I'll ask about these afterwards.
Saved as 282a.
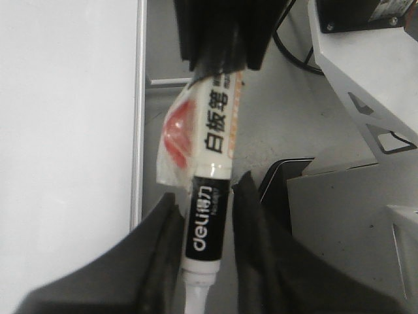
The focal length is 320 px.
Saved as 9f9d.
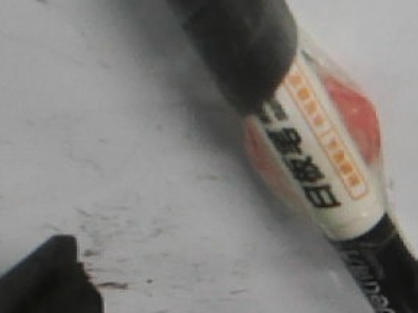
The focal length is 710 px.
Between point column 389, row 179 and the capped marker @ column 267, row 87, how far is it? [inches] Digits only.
2.1
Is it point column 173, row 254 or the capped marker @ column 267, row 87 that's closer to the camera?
capped marker @ column 267, row 87
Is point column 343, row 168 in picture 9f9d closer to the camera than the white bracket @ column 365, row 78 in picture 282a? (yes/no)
yes
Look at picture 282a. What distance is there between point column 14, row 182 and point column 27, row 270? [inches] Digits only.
3.1
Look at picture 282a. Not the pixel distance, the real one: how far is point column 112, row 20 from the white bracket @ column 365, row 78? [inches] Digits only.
13.2
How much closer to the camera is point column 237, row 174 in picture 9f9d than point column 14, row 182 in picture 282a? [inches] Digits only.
5.0
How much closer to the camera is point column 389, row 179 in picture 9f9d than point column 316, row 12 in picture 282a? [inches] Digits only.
7.7
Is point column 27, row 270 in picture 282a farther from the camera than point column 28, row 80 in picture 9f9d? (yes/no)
yes
